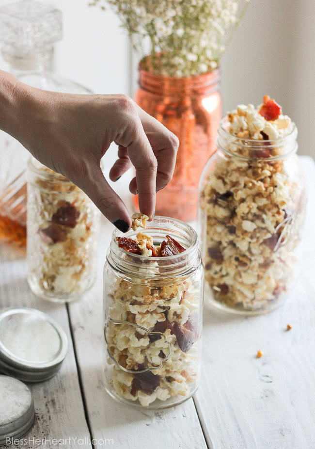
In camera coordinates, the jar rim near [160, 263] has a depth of 26.4 in.
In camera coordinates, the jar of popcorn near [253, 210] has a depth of 29.6 in.
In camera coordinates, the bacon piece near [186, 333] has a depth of 27.0 in.
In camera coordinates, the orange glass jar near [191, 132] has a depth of 35.7 in.
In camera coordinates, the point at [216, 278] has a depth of 31.5 in.
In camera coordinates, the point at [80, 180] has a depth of 25.7 in.
